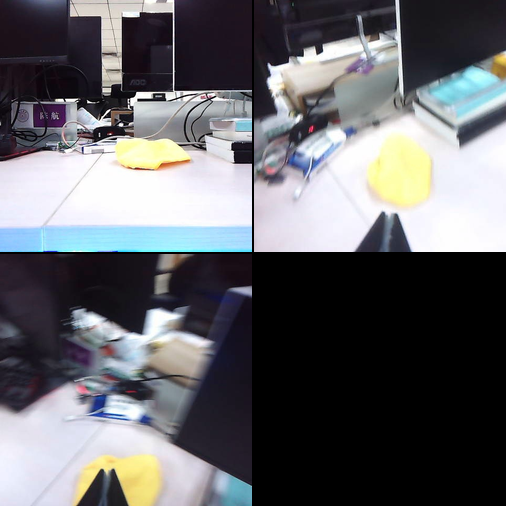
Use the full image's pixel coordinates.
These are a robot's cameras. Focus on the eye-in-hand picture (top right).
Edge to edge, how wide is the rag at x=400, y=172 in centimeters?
15.7

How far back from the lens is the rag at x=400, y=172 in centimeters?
65.4

